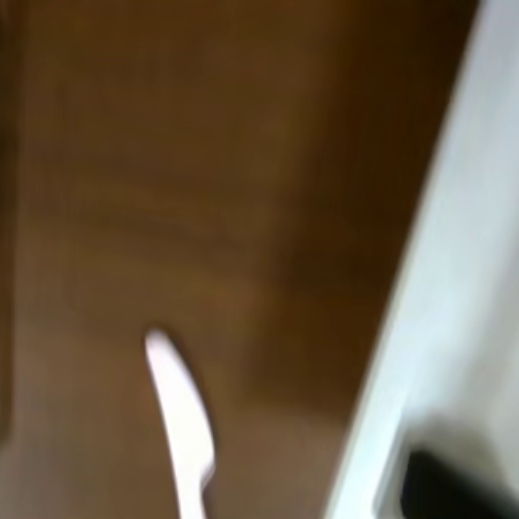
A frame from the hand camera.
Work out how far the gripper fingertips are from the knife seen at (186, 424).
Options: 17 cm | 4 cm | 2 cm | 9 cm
17 cm

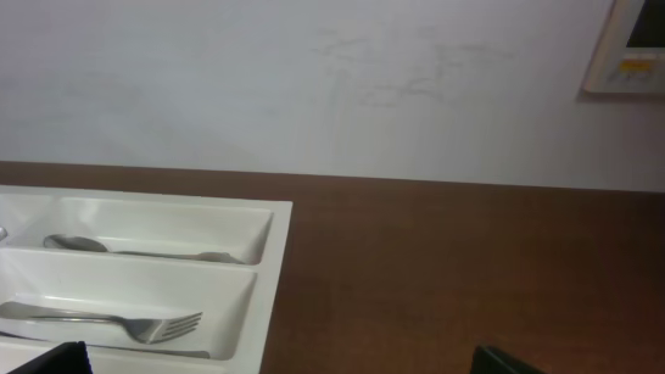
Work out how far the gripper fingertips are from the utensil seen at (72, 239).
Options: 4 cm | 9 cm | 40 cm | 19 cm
40 cm

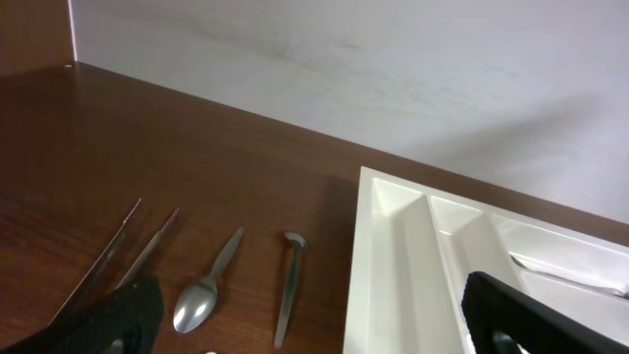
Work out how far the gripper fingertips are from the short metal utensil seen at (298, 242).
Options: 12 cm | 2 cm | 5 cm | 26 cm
26 cm

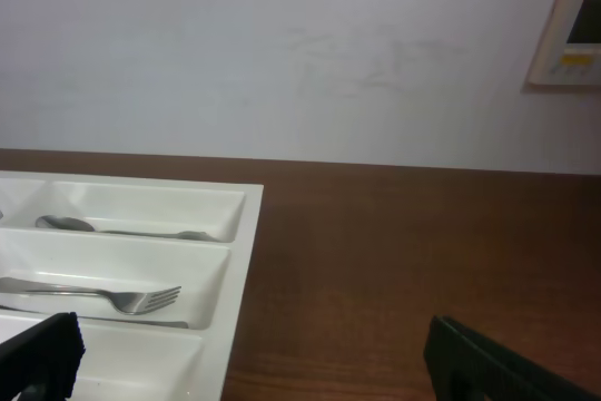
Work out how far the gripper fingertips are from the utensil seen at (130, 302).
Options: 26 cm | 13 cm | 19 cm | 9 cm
26 cm

